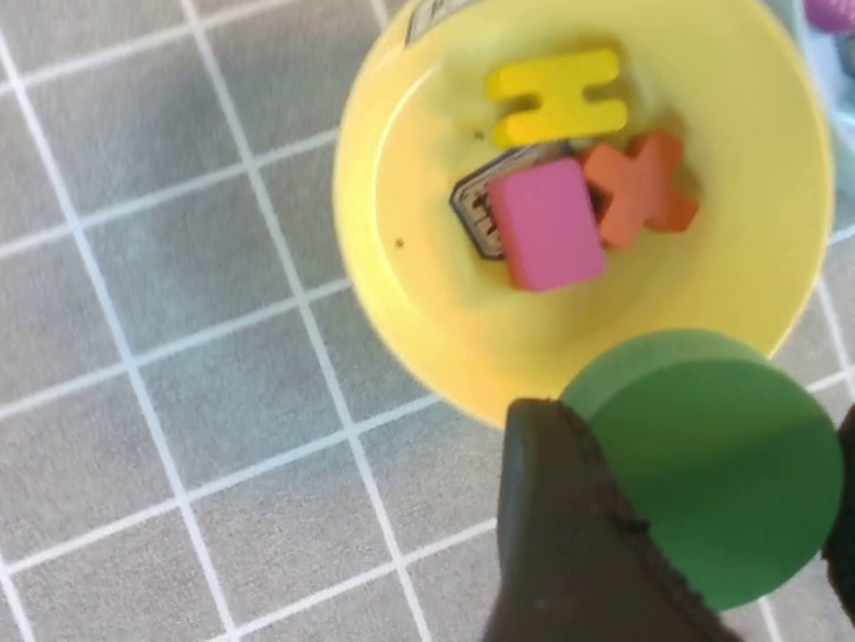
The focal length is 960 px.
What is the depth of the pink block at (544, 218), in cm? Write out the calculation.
Physical size ≈ 3.2 cm
Edges: (530, 169), (563, 284)
Apparent size = √((563 - 530)² + (284 - 169)²) = 120 px
Distance from the camera = focal length · physical size / apparent size = 960 · 3.2 / 120 = 25.6 cm
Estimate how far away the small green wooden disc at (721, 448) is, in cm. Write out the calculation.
Physical size ≈ 3.2 cm
Edges: (648, 336), (800, 567)
Apparent size = √((800 - 648)² + (567 - 336)²) = 277 px
Distance from the camera = focal length · physical size / apparent size = 960 · 3.2 / 277 = 11.1 cm
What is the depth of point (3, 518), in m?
0.249
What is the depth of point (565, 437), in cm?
10.2
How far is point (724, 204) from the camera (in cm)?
25.1
